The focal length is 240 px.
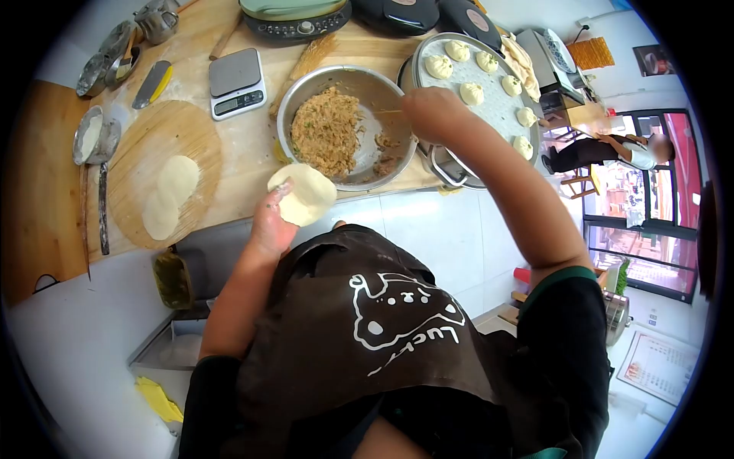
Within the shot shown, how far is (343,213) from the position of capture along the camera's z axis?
134.9cm

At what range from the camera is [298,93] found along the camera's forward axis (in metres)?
0.389

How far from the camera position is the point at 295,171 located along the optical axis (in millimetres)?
366

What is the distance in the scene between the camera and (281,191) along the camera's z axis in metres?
0.355

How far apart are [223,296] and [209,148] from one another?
32.0 centimetres

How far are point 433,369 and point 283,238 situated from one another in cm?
31.0

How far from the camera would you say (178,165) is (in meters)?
0.391

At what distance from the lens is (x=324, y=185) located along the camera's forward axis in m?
0.377

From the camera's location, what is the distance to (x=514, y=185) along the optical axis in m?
0.215

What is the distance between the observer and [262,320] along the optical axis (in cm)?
20.8

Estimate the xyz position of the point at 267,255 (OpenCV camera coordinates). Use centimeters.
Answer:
(-14.0, 2.4, 35.0)

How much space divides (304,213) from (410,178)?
0.888 feet

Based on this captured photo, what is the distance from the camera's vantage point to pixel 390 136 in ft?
1.590

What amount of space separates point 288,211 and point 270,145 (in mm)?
187

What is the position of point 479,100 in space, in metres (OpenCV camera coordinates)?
(0.294, -0.336, 0.434)

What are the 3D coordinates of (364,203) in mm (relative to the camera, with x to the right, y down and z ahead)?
(41, -216, 1365)

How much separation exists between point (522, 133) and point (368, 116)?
0.482 m
